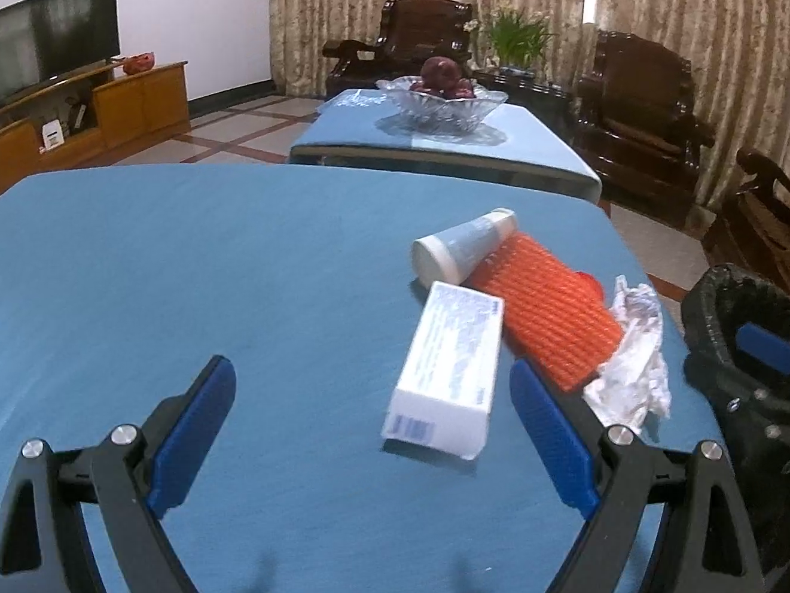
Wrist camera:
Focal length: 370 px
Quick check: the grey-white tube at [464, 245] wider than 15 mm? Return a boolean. true
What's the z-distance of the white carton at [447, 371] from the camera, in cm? around 20.7 cm
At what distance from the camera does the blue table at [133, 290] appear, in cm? around 29.9 cm
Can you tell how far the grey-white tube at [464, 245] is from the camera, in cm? around 27.7 cm
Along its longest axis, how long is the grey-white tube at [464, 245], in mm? around 93 mm
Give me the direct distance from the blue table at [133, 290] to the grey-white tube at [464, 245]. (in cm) around 30.4 cm
